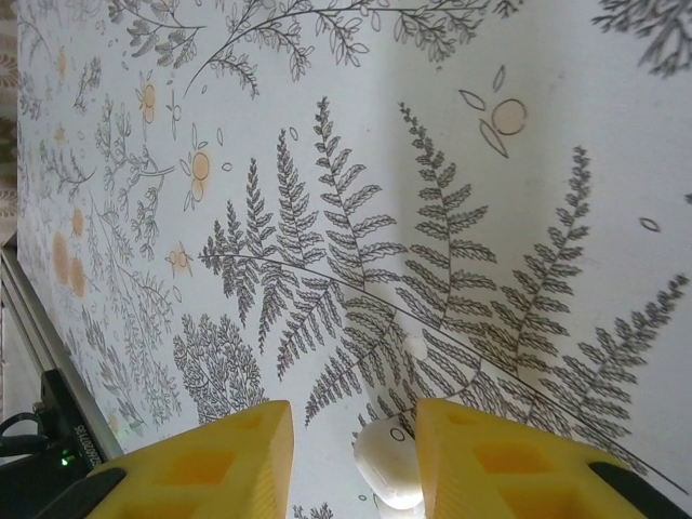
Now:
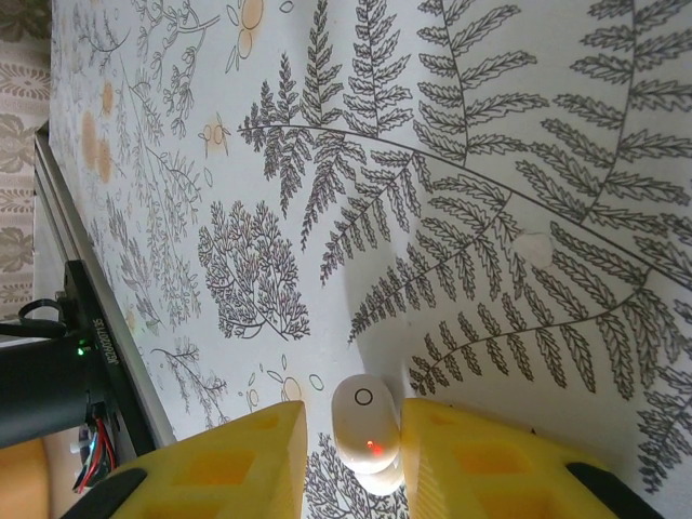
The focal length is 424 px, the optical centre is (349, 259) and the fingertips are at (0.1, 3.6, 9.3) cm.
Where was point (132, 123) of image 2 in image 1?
[103, 245]
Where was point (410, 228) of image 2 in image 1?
[336, 335]
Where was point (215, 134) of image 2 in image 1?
[180, 259]
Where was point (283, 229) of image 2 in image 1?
[244, 337]
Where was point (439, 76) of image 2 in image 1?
[339, 227]
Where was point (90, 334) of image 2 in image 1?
[72, 442]
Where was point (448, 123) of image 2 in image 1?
[349, 260]
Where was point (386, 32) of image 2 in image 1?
[300, 194]
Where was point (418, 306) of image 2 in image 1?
[350, 393]
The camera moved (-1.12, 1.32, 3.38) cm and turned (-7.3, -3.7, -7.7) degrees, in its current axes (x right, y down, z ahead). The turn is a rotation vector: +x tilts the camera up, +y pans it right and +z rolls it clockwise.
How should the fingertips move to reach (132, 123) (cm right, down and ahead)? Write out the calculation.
Match in image 1: (103, 245)
Lens distortion: small
Corrected for the turn = (103, 245) rotated by (7.3, 3.7, 7.7) degrees = (142, 161)
Parallax in y = 161 - 123 = 38 px
Pixels from centre = 161 - 259 = -98 px
Depth = (focal length × move down - pixels from centre × move ahead) / parallax = (424 × 1.32 - (-98) × 3.38) / 38 = (559.68 - (-331.24)) / 38 = 890.92 / 38 = 23.4 cm
Right of the camera ≈ -12.1 cm
Down from the camera ≈ -7.6 cm
From the fingertips = (right, down, depth) - fingertips = (-12.1, -7.6, 23.4) - (0.1, 3.6, 9.3) = (-12.2, -11.2, 14.1) cm
Is that point where the fingertips would close? no
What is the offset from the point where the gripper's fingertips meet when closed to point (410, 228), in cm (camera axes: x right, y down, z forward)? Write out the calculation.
Match in image 1: (336, 335)
Lens distortion: small
Corrected for the turn = (336, 335) rotated by (7.3, 3.7, 7.7) degrees = (357, 280)
Parallax in x = 357 - 410 = -53 px
Pixels from centre = 357 - 349 = 8 px
Depth = (focal length × move right - pixels from centre × move ahead) / parallax = (424 × (-1.12) - 8 × 3.38) / (-53) = (-474.88 - 27.04) / (-53) = -501.92 / (-53) = 9.5 cm
Right of the camera = (x - centre x) × depth / focal length = (410 - 349) × 9.5 / 424 = 1.4 cm
Down from the camera = (y - centre y) × depth / focal length = (228 - 259) × 9.5 / 424 = -0.7 cm
From the fingertips = (right, down, depth) - fingertips = (1.4, -0.7, 9.5) - (0.1, 3.6, 9.3) = (1.3, -4.3, 0.2) cm
Is that point where the fingertips would close? no
